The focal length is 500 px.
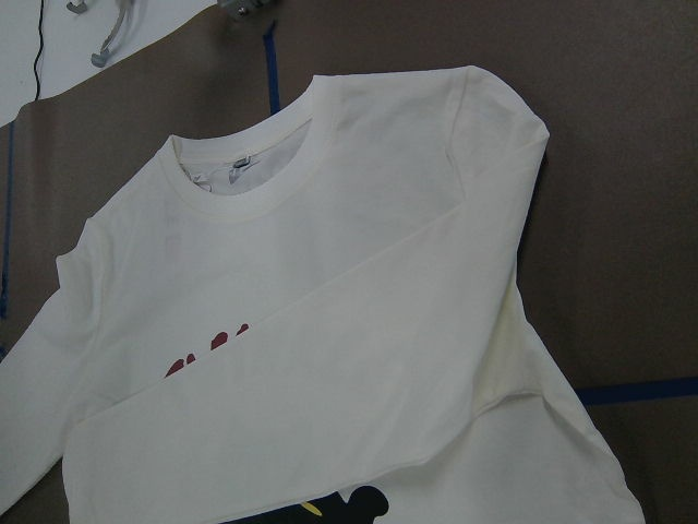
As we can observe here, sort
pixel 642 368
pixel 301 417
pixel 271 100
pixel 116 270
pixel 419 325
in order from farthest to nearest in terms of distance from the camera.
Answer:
1. pixel 116 270
2. pixel 271 100
3. pixel 301 417
4. pixel 419 325
5. pixel 642 368

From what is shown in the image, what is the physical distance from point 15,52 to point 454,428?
962mm

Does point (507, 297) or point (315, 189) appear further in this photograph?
point (315, 189)

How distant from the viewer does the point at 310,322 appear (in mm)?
396

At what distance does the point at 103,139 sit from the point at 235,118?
0.598ft

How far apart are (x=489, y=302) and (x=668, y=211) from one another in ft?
0.388

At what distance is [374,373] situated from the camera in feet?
1.192

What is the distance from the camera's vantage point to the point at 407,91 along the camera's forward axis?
39.2 centimetres

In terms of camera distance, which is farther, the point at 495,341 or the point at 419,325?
the point at 419,325

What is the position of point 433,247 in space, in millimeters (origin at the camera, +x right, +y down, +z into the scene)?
(60, -9, 361)

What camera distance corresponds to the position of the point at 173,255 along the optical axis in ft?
1.553

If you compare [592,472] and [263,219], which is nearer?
[592,472]

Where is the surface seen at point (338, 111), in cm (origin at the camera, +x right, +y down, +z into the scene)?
(-1.0, -12.3, 41.8)

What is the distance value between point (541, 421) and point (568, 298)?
0.255ft

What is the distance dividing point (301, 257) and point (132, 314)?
0.193 m

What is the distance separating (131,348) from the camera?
0.477 meters

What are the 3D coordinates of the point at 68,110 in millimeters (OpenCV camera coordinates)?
(-329, -174, 587)

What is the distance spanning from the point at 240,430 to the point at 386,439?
0.128 m

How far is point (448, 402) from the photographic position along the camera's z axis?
334mm

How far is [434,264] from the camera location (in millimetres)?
359

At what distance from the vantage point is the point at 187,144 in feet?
1.607

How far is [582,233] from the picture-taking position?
31.8 cm

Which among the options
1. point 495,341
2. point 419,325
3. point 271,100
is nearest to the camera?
point 495,341
